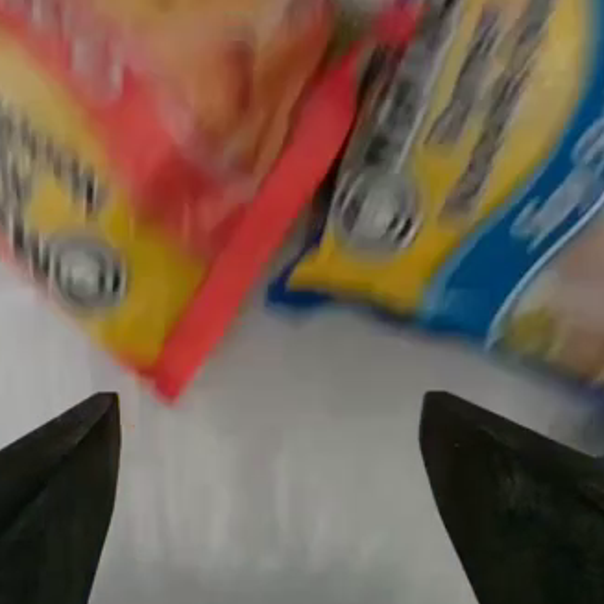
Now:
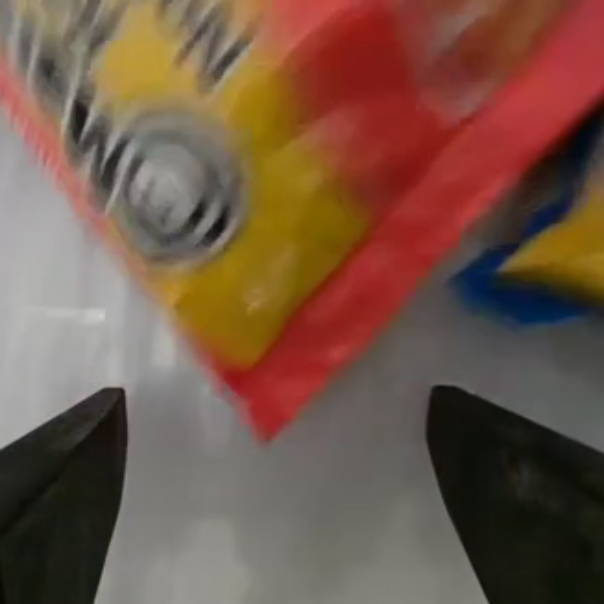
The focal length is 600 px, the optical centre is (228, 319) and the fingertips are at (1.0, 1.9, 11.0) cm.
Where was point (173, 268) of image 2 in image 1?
[93, 311]
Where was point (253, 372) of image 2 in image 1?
[156, 366]
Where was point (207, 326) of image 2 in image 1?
[123, 343]
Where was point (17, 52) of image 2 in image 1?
out of view
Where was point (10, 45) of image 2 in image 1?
out of view
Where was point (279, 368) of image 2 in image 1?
[171, 359]
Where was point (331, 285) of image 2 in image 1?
[191, 305]
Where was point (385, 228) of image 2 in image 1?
[216, 268]
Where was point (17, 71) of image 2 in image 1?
out of view
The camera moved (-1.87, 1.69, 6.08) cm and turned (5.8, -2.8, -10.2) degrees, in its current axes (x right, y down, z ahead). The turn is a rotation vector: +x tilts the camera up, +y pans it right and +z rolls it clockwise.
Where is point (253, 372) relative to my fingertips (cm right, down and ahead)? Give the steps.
Same point in image 1: (156, 366)
Lens distortion: small
Corrected for the turn = (156, 366) rotated by (-5.8, 2.8, 10.2) degrees = (172, 416)
Parallax in x = 172 - 253 = -81 px
Pixels from centre = 172 - 228 = -56 px
Depth = (focal length * move right - pixels from centre * move ahead) / parallax = (600 * (-1.87) - (-56) * 6.08) / (-81) = (-1122 - (-340.48)) / (-81) = -781.52 / (-81) = 9.6 cm
Right of the camera = (x - centre x) * depth / focal length = (253 - 228) * 9.6 / 600 = 0.4 cm
Down from the camera = (y - centre y) * depth / focal length = (372 - 319) * 9.6 / 600 = 0.8 cm
Offset = (right, down, depth) - fingertips = (0.4, 0.8, 9.6) - (1.0, 1.9, 11.0) = (-0.6, -1.1, -1.4) cm
If I closed now, would that point be between the fingertips? maybe
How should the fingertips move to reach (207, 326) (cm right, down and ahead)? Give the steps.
Same point in image 1: (123, 343)
Lens distortion: small
Corrected for the turn = (123, 343) rotated by (-5.8, 2.8, 10.2) degrees = (144, 387)
Parallax in x = 144 - 207 = -63 px
Pixels from centre = 144 - 228 = -84 px
Depth = (focal length * move right - pixels from centre * move ahead) / parallax = (600 * (-1.87) - (-84) * 6.08) / (-63) = (-1122 - (-510.72)) / (-63) = -611.28 / (-63) = 9.7 cm
Right of the camera = (x - centre x) * depth / focal length = (207 - 228) * 9.7 / 600 = -0.3 cm
Down from the camera = (y - centre y) * depth / focal length = (326 - 319) * 9.7 / 600 = 0.1 cm
Offset = (right, down, depth) - fingertips = (-0.3, 0.1, 9.7) - (1.0, 1.9, 11.0) = (-1.3, -1.8, -1.3) cm
If I closed now, would that point be between the fingertips? no
